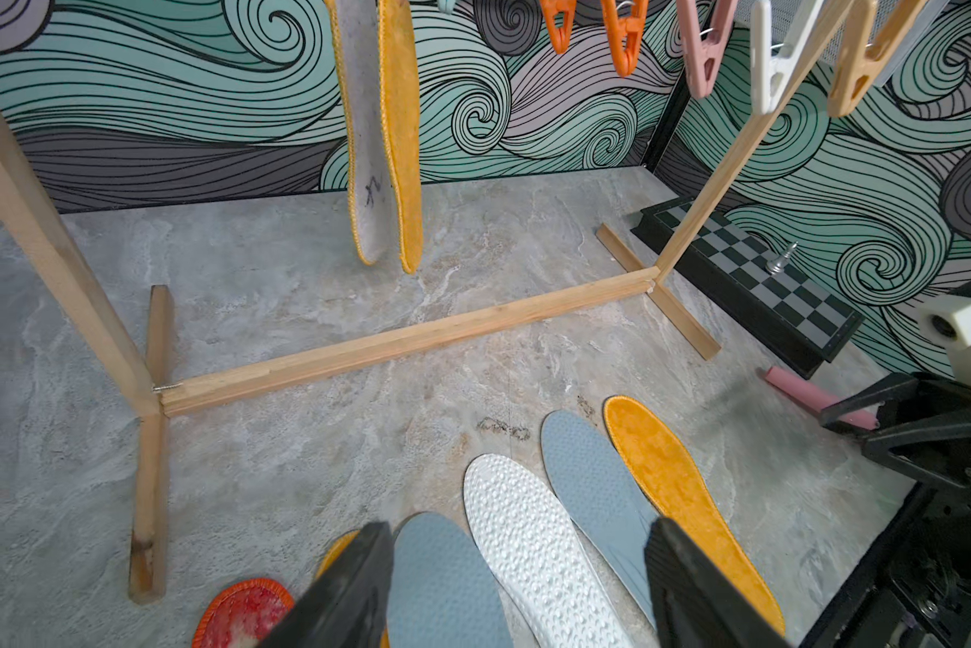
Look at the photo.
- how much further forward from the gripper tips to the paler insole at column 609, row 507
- Close to 17.9 cm.
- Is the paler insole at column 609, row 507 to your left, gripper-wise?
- no
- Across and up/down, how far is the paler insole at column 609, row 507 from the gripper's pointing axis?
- Go 8.9 cm right and 21.8 cm down.
